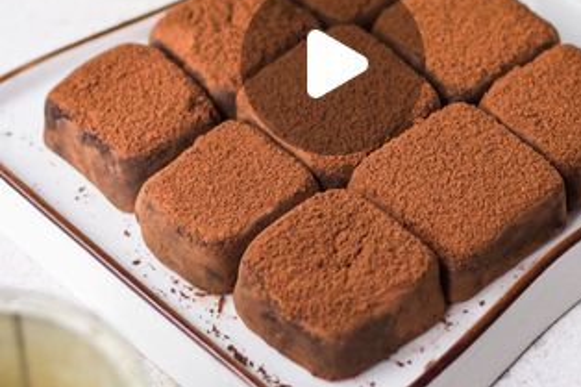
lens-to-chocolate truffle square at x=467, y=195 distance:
38.8 cm.
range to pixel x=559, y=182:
39.1 cm.
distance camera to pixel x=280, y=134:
40.0 cm.
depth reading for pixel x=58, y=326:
34.0 cm.
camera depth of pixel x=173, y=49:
41.7 cm.
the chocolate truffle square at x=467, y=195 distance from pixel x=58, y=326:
7.9 cm.
